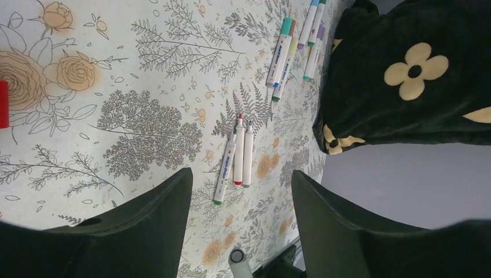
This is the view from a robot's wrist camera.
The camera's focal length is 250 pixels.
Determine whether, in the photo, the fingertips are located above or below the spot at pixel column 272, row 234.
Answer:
The fingertips appear above the spot at pixel column 272, row 234 in the photo.
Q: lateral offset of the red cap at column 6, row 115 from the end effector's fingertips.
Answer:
Approximately 15.3 centimetres to the left.
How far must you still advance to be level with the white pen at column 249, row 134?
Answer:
Close to 17.9 centimetres.
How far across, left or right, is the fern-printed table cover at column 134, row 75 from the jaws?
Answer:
That's 10.3 centimetres to the left.
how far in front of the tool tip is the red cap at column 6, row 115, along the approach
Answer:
3.3 centimetres or so.
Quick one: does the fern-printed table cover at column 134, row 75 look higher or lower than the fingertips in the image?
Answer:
In the image, the fern-printed table cover at column 134, row 75 appears higher than the fingertips.
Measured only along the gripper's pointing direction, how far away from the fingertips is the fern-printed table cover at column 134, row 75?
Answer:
That'd be 11.3 centimetres.
